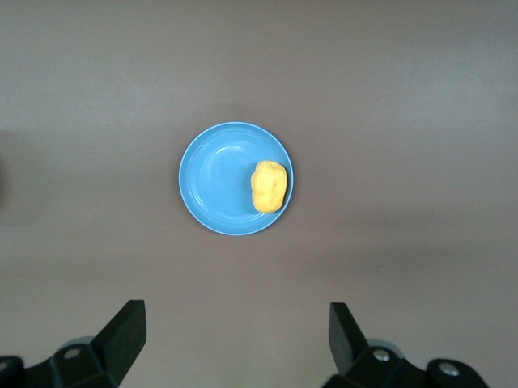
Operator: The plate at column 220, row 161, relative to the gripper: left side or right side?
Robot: left
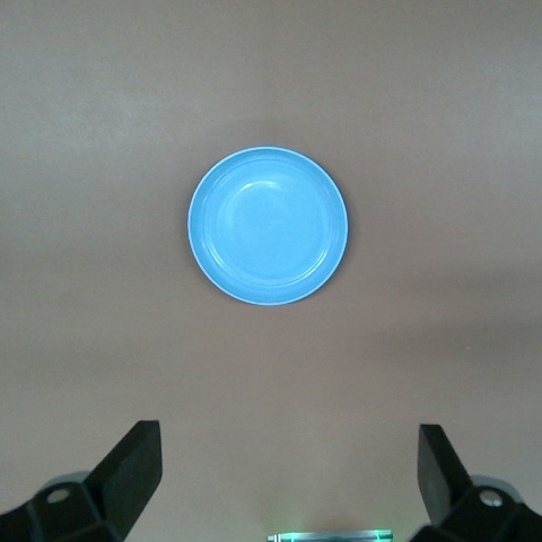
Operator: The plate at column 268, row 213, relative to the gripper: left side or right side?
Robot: left
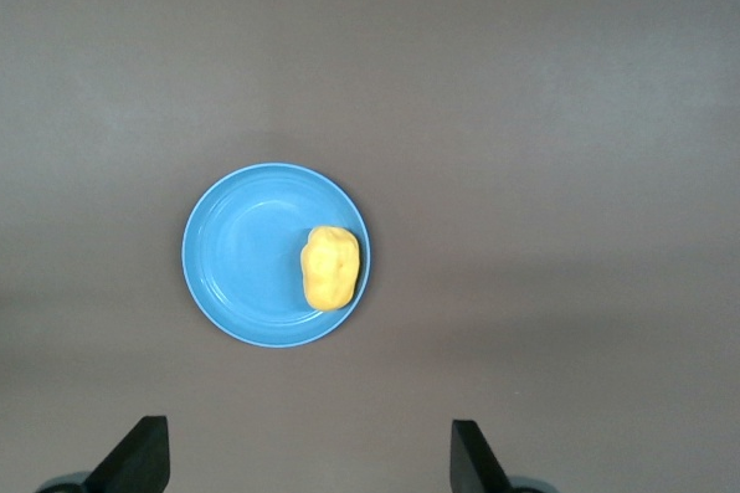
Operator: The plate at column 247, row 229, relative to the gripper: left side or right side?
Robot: left
